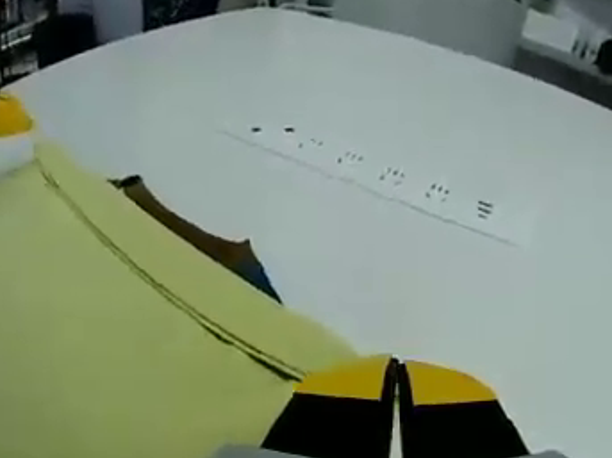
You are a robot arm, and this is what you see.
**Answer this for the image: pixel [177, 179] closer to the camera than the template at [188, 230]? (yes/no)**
No.

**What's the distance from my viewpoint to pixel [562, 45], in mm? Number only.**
1288

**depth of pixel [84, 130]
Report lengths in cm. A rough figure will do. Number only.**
35

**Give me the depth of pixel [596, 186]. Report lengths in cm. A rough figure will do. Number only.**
34

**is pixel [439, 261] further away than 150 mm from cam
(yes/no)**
Yes.

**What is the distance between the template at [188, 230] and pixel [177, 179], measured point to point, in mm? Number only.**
73

